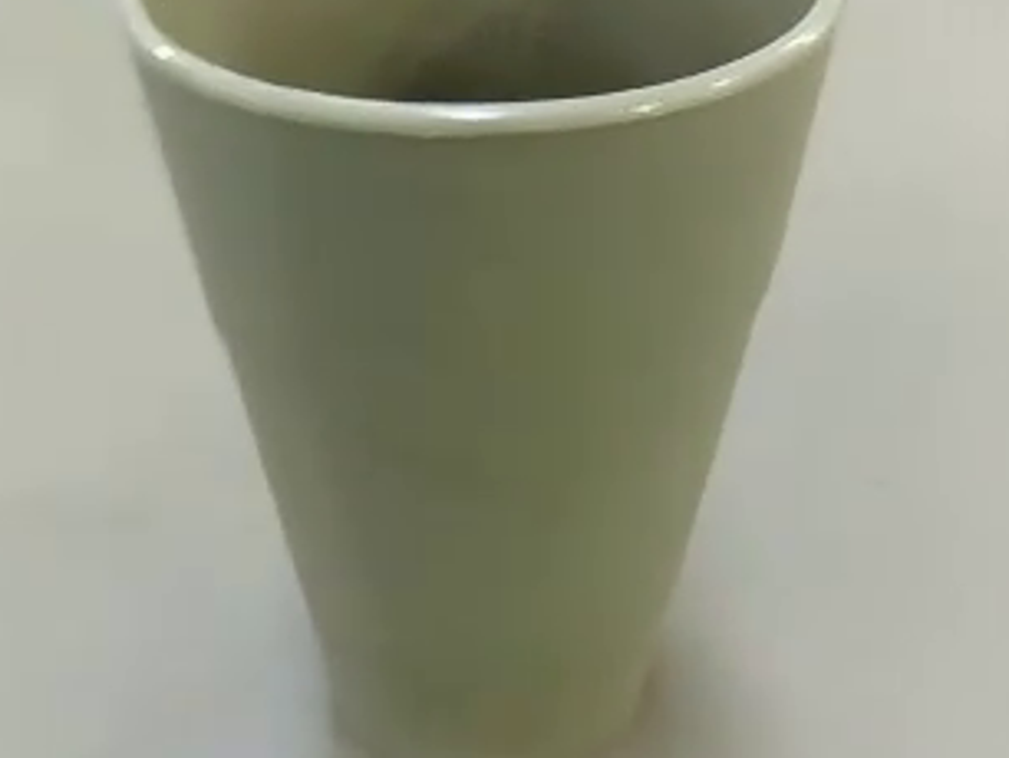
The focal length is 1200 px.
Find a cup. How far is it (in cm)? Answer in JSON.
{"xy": [489, 298], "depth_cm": 12.6}
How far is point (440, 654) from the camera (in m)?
0.189
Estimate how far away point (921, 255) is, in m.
0.329
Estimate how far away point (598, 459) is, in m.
0.152
